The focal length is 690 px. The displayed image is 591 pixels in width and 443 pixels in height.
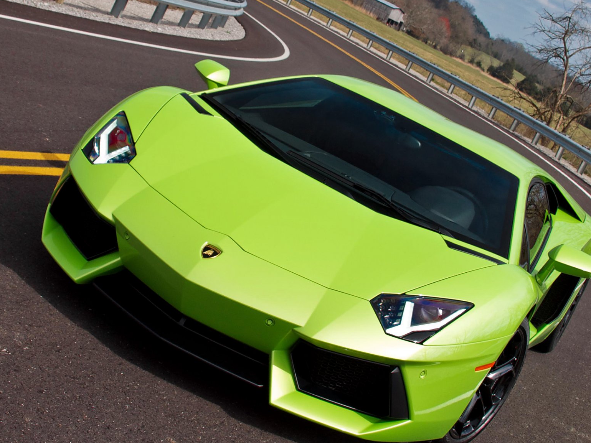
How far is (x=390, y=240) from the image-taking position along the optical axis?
3383 millimetres

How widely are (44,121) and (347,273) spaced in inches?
157

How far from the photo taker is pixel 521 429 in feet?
13.4

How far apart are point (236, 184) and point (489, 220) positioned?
1.45m

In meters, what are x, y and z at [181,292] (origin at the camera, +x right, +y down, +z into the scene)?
(-0.48, 0.30, 2.95)

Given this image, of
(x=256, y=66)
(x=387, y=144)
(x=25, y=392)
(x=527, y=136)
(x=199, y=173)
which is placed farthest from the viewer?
(x=527, y=136)

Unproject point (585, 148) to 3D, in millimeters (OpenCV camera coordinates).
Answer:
(7888, -1995, 18459)

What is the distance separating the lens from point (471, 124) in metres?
19.3

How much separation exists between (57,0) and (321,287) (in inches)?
406

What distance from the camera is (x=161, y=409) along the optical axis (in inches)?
117

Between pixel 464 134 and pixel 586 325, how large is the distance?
2814 mm

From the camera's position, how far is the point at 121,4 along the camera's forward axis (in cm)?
1255

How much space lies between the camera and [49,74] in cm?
755

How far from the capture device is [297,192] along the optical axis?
349 centimetres

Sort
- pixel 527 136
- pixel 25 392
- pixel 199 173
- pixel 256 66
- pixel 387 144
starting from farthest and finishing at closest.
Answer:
1. pixel 527 136
2. pixel 256 66
3. pixel 387 144
4. pixel 199 173
5. pixel 25 392

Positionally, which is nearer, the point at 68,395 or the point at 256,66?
the point at 68,395

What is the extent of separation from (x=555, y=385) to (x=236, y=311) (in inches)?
116

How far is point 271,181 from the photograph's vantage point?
3.53 meters

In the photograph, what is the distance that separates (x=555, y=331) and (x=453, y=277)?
7.83 feet

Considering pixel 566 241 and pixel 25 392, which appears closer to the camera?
pixel 25 392

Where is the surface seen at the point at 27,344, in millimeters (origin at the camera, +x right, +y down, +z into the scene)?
(-1178, 539, 3087)

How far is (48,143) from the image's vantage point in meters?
5.64

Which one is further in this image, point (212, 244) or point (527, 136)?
point (527, 136)
